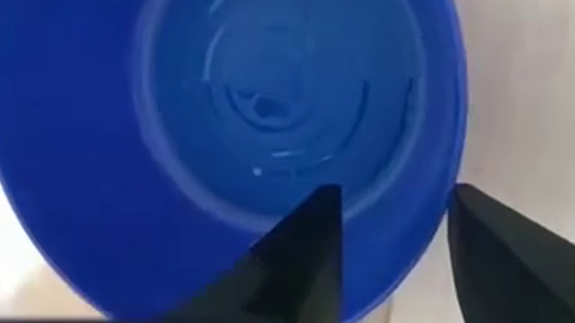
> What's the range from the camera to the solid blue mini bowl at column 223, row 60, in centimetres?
16
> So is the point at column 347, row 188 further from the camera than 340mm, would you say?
nope
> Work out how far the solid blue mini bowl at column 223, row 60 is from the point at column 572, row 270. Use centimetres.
12
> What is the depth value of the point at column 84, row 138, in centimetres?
15
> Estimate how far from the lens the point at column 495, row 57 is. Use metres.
0.14
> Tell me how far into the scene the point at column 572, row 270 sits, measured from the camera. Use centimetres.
7
